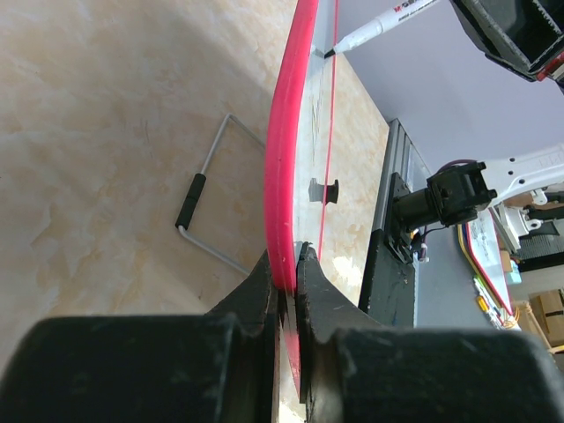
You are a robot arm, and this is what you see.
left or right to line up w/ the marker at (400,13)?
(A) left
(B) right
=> B
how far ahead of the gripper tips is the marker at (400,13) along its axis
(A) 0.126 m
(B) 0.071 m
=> A
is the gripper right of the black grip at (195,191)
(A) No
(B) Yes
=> B
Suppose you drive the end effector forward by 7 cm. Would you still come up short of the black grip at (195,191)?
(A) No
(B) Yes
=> B
